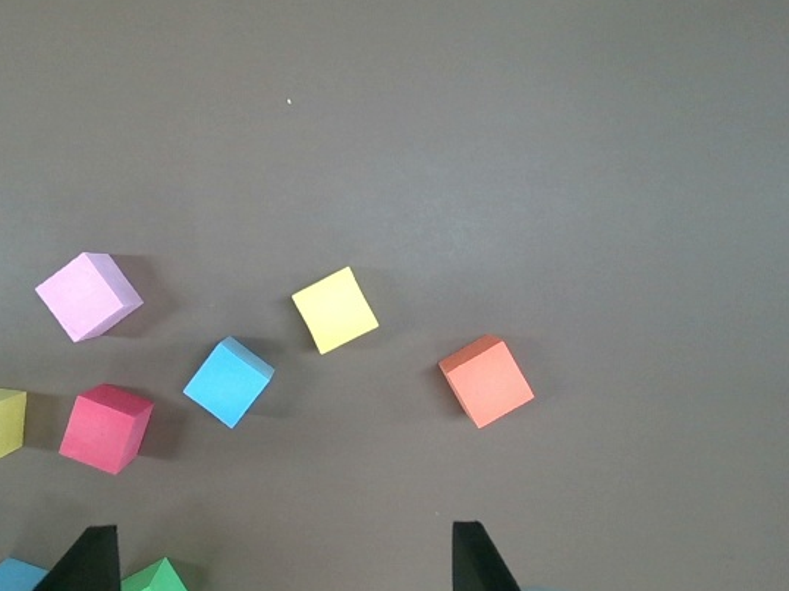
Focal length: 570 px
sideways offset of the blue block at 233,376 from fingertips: 6.9 centimetres left
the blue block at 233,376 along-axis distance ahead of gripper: 36.8 centimetres
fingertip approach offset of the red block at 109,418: 37.3 centimetres
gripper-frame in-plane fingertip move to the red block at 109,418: 19.0 centimetres left, 7.2 centimetres down
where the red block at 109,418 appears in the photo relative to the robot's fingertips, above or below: above
